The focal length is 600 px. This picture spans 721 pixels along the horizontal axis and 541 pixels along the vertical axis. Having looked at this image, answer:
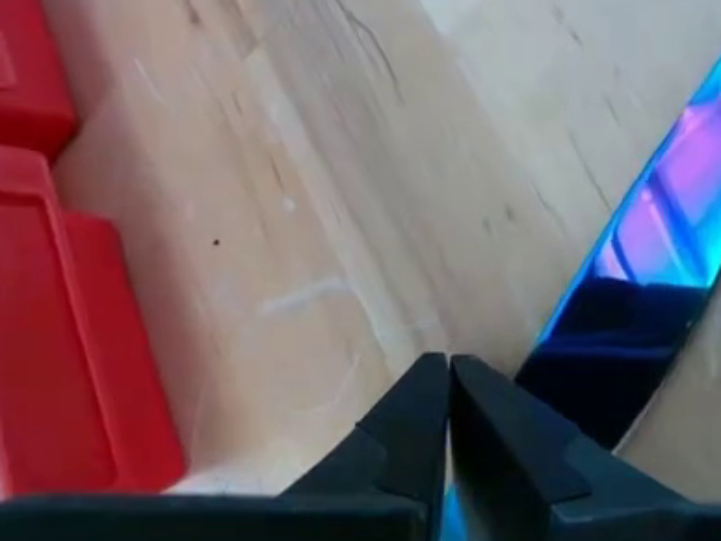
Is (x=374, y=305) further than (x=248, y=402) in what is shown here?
No

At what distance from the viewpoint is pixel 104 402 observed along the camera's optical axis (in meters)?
0.14

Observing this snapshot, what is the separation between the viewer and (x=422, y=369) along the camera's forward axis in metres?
0.10

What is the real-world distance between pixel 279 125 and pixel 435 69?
42 millimetres

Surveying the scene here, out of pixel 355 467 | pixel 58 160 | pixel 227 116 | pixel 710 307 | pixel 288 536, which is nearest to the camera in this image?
pixel 288 536

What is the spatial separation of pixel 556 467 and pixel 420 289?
0.194 ft

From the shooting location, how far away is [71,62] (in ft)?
0.64

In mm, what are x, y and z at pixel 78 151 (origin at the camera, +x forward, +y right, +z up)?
(195, -89, 38)

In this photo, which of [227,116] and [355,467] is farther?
[227,116]

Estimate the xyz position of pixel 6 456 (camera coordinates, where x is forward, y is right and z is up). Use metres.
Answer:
(0.125, -0.072, -0.038)

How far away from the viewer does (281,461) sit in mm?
146

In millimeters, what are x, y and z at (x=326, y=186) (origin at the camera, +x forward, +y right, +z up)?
(134, -7, 18)

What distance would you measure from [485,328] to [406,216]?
0.091ft

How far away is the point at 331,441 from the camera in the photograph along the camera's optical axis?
0.448ft

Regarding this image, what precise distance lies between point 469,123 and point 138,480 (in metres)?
0.11

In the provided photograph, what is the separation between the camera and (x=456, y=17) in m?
0.11

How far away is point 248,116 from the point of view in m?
0.15

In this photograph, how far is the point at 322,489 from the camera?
6.1 centimetres

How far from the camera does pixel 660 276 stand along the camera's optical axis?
9.0cm

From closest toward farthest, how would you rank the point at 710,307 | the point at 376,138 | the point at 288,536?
the point at 288,536
the point at 710,307
the point at 376,138

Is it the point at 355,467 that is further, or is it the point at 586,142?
the point at 586,142

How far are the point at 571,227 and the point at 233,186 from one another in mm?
86
